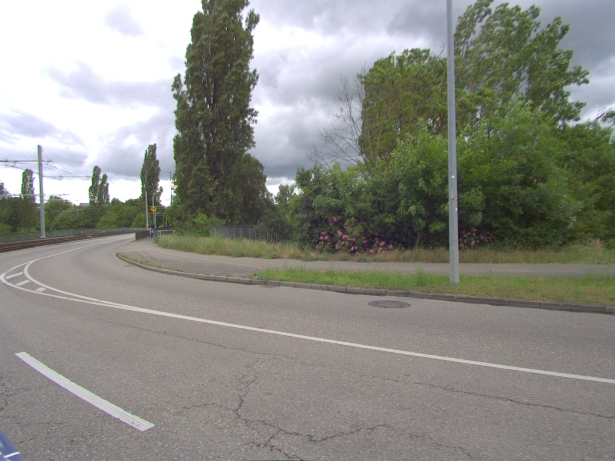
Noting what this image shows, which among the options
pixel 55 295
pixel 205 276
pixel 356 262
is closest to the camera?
pixel 55 295

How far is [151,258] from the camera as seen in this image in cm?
1874

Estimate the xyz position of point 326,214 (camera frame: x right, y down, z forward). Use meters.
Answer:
(0.82, -0.69, 17.26)

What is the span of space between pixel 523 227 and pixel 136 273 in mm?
14774

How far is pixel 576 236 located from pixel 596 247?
188 centimetres

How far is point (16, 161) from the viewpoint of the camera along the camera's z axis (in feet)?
122

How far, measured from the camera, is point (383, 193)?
15622 millimetres

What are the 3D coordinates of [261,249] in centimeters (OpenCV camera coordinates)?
(-214, 88, 1786)

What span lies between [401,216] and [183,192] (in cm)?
2201

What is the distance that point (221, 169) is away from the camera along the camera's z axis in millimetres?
32035

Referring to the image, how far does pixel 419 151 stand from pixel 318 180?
16.4 ft

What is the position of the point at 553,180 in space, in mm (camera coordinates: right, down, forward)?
(8916, -1783, 14506)

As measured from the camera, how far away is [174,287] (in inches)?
405

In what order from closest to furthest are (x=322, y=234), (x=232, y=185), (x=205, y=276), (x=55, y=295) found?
(x=55, y=295) → (x=205, y=276) → (x=322, y=234) → (x=232, y=185)

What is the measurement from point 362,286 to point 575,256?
1021 centimetres

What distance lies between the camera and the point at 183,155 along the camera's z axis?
31.6 m

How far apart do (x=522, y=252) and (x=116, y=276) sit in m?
14.5

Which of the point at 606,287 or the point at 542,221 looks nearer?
the point at 606,287

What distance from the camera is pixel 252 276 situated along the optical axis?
1136 centimetres

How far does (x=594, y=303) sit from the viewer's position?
742cm

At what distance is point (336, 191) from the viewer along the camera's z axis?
55.4ft

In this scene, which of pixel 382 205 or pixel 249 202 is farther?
pixel 249 202

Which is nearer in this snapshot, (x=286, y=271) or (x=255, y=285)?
(x=255, y=285)
